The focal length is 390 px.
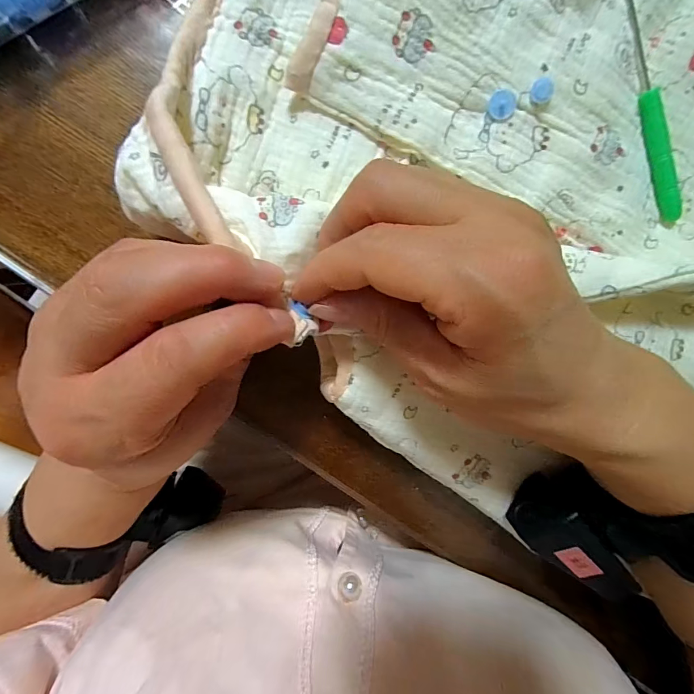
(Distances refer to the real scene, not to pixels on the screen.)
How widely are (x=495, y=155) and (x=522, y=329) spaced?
0.112m

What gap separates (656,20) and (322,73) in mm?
162

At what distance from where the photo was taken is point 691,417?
146mm

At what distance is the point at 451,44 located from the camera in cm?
16.7

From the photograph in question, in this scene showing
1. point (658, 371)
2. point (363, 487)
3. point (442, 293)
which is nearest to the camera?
point (442, 293)

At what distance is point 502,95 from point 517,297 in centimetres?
12.6

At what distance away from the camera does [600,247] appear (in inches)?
7.79

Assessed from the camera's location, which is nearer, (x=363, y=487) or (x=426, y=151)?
(x=426, y=151)

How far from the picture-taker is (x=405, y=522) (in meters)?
0.218

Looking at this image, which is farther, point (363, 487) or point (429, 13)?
point (363, 487)

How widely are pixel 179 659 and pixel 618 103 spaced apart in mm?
318

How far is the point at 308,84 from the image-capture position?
0.165 m

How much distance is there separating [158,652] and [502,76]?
0.294 metres

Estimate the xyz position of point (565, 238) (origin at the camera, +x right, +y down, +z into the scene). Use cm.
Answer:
(11.1, -5.5, 19.6)

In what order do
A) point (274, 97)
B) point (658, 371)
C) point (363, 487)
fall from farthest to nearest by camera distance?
point (363, 487) > point (274, 97) > point (658, 371)

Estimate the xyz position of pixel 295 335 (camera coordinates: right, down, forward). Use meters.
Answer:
(-0.019, -0.004, 0.145)

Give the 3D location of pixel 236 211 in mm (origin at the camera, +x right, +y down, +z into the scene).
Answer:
(-40, -49, 141)

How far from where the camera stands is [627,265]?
0.177 meters

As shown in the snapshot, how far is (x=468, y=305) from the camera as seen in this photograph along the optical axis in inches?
4.25

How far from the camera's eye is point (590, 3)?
0.175 m

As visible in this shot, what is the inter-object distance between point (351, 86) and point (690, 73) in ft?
0.544

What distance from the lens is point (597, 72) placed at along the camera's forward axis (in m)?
0.179

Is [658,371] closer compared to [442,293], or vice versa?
[442,293]
